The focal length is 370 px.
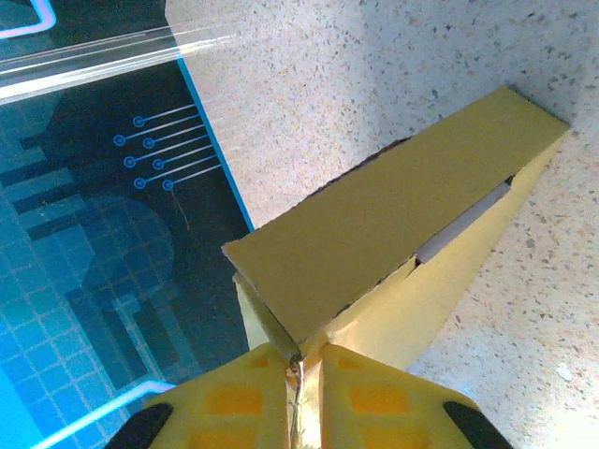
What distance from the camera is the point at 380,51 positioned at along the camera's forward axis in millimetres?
199

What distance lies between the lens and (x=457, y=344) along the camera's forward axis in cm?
24.9

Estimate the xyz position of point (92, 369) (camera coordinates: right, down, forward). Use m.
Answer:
(-0.325, 0.219, 0.565)

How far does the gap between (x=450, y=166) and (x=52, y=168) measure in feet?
1.99

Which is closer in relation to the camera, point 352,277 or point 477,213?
point 352,277

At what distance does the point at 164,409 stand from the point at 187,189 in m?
0.59

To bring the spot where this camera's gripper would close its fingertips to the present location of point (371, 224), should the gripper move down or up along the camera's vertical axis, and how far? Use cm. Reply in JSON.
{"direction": "up", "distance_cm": 3.5}

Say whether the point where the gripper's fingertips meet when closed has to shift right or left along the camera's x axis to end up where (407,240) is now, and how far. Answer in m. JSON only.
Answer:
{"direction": "right", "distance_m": 0.027}

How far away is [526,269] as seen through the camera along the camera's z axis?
175 millimetres

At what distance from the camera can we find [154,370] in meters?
0.60

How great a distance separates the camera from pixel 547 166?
146 mm

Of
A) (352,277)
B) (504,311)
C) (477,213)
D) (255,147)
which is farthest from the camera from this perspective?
(255,147)

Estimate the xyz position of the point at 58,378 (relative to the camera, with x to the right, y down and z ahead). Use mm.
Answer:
(-367, 227, 548)

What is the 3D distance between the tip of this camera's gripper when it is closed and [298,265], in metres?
0.03

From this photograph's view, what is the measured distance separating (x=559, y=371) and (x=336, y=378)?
17.1 centimetres

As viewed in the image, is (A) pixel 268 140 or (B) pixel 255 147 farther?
(B) pixel 255 147

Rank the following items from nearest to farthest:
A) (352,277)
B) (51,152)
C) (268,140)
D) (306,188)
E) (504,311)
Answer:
(352,277) < (504,311) < (306,188) < (268,140) < (51,152)

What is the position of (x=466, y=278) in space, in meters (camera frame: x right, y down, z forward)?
(0.085, 0.026, 0.187)

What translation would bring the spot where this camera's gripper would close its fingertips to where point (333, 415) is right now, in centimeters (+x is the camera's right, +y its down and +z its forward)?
(0.4, -0.3, -3.1)

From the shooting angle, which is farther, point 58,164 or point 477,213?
point 58,164

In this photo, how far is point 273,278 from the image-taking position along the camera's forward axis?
8.7 centimetres

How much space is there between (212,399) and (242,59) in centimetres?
35.3

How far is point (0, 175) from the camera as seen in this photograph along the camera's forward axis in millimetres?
520

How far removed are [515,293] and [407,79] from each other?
0.407ft

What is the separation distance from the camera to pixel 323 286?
0.283ft

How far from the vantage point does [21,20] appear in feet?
1.42

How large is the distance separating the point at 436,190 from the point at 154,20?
0.58 meters
